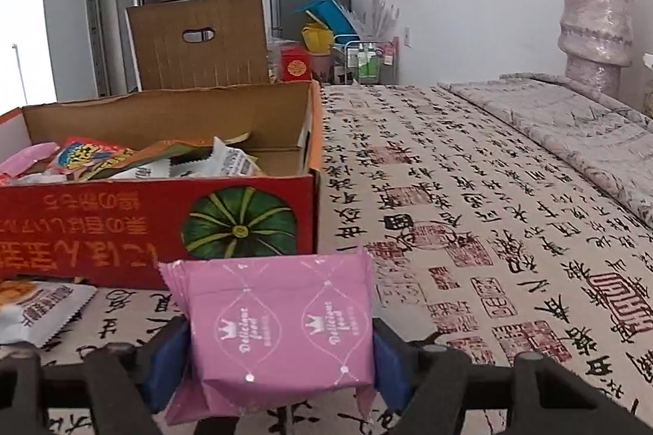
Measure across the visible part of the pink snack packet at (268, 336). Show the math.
Physical size ≈ 5.3 cm
Opposite edges: (191, 341), (373, 330)
Size in the image = √((373 − 191)² + (341 − 330)²) = 182 px
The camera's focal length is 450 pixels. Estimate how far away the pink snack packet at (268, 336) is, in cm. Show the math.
Distance = focal length × physical size / size in the image = 450 × 5.3 / 182 = 13.1 cm
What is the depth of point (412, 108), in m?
0.575
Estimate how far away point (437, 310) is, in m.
0.218
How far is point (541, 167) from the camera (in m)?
0.384
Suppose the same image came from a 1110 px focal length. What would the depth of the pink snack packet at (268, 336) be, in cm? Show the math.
Distance = focal length × physical size / size in the image = 1110 × 5.3 / 182 = 32.3 cm
